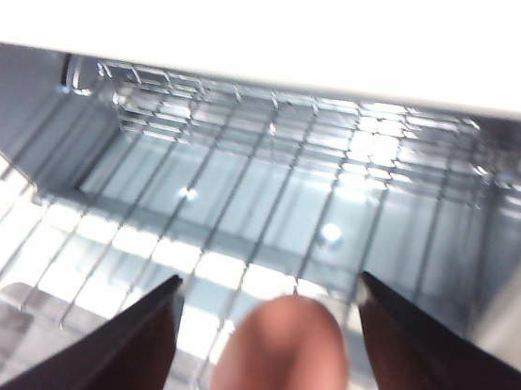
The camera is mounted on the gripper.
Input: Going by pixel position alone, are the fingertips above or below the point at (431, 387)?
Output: above
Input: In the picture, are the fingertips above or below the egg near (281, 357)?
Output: above
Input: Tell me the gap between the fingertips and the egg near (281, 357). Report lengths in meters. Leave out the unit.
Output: 0.019
